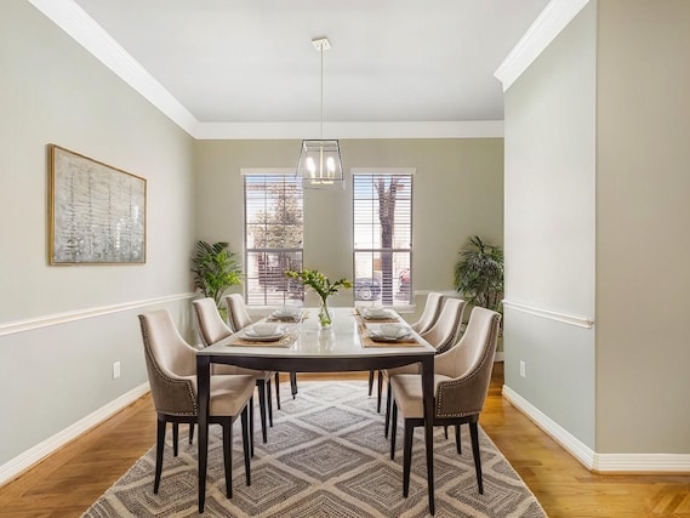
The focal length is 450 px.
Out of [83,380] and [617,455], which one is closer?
[617,455]

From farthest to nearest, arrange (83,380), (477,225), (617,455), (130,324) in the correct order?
(477,225), (130,324), (83,380), (617,455)

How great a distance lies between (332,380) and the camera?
453 cm

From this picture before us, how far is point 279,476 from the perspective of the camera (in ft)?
8.26

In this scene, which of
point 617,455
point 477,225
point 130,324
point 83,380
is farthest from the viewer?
point 477,225

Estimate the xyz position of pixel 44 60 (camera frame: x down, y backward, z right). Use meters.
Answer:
(-1.25, -2.77, -1.89)

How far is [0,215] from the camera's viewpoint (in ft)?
7.93

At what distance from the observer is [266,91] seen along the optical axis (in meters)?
4.44

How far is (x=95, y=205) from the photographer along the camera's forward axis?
3282mm

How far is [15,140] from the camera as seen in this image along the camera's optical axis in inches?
99.4

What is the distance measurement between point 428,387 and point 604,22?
91.5 inches

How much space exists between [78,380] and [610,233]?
3600 mm

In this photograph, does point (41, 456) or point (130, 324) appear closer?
point (41, 456)

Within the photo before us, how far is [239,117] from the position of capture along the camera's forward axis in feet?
17.3

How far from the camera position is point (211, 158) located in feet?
18.3

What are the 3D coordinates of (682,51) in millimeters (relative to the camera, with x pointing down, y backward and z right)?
(-1181, -2561, 1920)

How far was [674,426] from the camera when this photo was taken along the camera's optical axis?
102 inches

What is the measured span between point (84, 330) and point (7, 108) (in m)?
1.54

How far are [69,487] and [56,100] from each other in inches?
92.9

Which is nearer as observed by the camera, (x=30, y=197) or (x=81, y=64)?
(x=30, y=197)

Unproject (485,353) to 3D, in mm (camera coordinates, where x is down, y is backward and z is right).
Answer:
(484, -2286, 719)

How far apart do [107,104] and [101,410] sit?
238 cm

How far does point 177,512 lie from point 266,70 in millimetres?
3421
